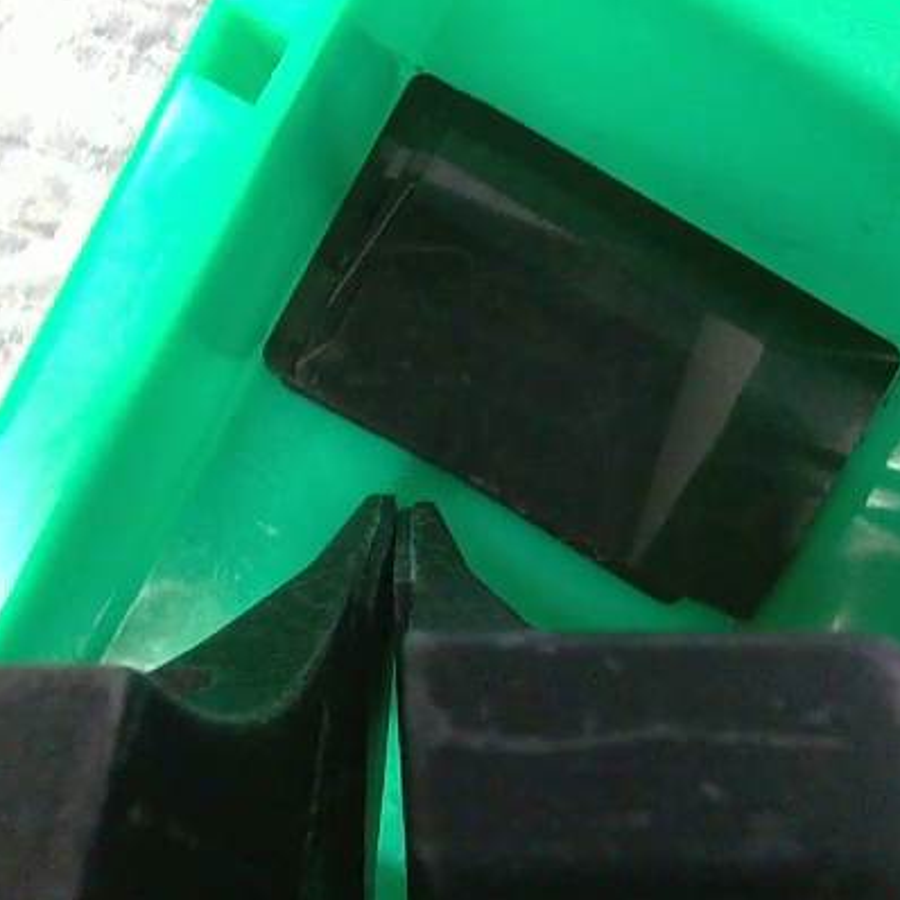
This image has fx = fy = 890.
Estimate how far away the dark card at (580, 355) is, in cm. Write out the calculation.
Real size ≈ 5.8 cm
Edges: (497, 500), (664, 212)
Size in the image = √((664 − 497)² + (500 − 212)²) = 333 px
Depth = focal length × real size / size in the image = 890 × 5.8 / 333 = 15.5 cm
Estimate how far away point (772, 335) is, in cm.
15.8
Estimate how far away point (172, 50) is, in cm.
15.0
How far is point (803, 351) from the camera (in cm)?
15.8
